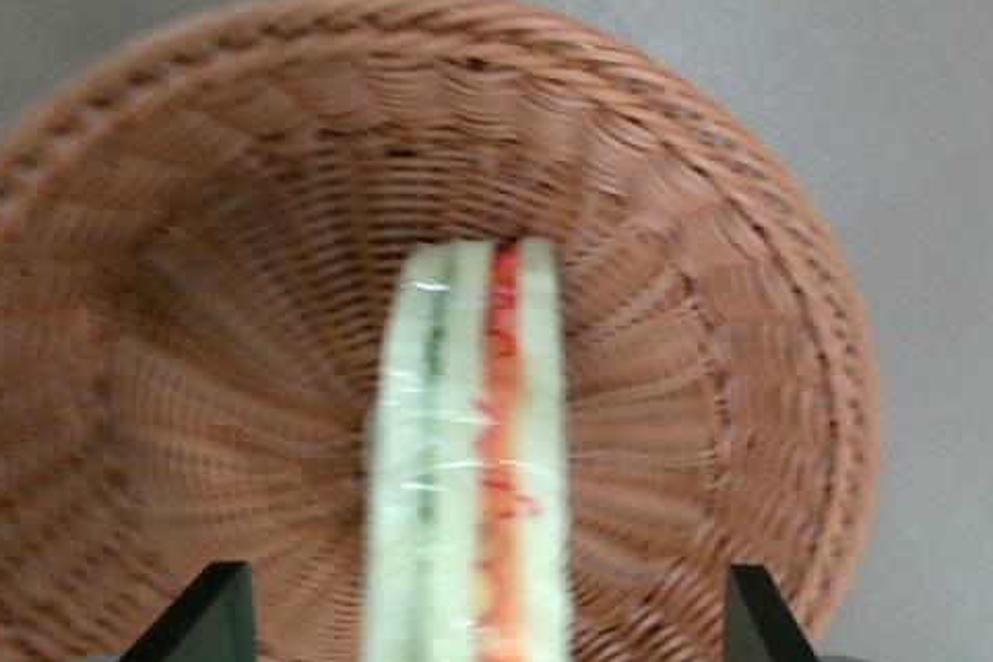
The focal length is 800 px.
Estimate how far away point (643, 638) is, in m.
0.308
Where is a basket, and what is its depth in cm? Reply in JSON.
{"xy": [135, 287], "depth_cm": 25.7}
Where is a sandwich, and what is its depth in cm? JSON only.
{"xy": [473, 516], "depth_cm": 20.3}
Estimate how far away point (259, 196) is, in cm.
25.2
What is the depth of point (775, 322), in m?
0.249
